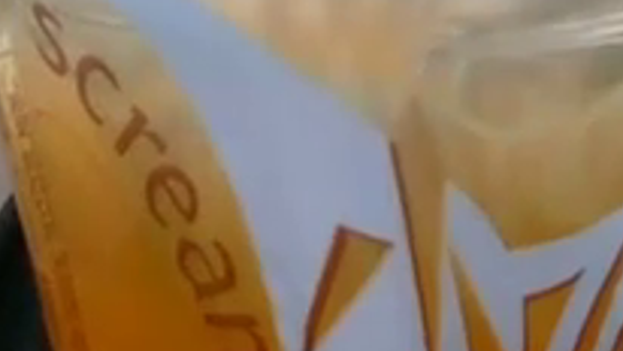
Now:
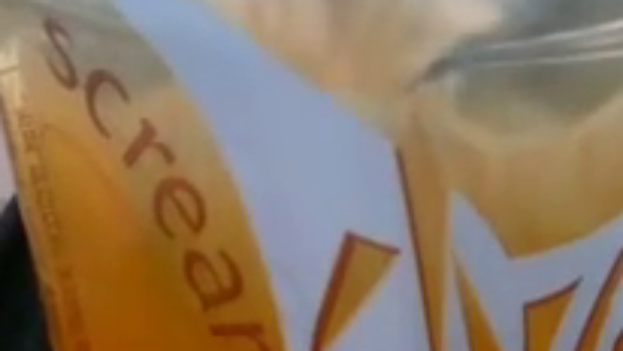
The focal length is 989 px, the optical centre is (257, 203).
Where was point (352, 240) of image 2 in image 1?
moved
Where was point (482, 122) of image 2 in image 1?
moved
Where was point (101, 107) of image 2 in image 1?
moved
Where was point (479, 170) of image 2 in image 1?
moved
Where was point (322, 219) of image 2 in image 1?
moved
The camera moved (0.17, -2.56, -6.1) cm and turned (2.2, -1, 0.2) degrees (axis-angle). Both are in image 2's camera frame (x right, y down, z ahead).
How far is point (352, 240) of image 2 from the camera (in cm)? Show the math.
Match in image 1: it moved, so can't triangulate
Estimated depth: about 7.3 cm
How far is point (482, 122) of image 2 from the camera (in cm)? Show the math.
Match in image 1: it moved, so can't triangulate
Estimated depth: about 7.0 cm
